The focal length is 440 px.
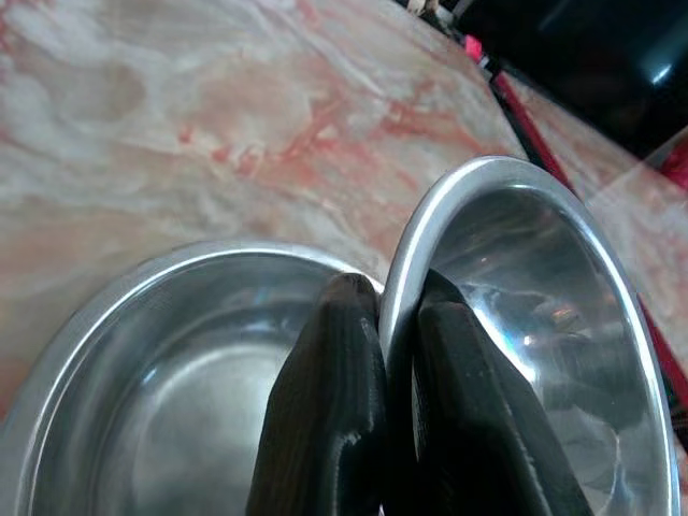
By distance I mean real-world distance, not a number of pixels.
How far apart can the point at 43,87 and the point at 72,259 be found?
0.11 metres

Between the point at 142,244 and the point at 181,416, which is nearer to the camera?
the point at 181,416

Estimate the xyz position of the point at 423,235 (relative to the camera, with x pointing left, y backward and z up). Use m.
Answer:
(-0.015, -0.088, 0.005)

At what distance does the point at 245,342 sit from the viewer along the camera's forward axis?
177mm

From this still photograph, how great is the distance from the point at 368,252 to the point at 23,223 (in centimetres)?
18.5

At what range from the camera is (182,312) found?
15.9 centimetres

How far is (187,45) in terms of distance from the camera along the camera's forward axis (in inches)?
12.68

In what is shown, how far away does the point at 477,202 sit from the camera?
0.384 feet

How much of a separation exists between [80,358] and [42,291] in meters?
0.07

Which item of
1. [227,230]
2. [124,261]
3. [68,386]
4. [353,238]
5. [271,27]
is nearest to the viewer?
[68,386]

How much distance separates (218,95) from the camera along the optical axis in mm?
306

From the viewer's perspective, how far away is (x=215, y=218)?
0.24 metres

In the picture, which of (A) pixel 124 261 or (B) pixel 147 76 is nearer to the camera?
(A) pixel 124 261

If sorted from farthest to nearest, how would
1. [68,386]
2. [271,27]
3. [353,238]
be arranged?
[271,27] > [353,238] > [68,386]

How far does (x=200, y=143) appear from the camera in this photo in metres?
0.27

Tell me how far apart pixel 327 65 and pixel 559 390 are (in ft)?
1.23

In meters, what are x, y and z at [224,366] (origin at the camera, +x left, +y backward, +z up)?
(0.048, -0.170, -0.041)

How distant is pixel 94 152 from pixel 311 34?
0.30 metres

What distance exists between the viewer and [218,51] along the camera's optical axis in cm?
34.0

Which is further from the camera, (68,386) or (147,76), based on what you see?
(147,76)

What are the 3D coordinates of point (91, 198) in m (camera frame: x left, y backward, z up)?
(0.122, -0.207, 0.029)

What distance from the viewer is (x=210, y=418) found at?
16.0cm

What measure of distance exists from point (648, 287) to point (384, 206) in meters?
0.40
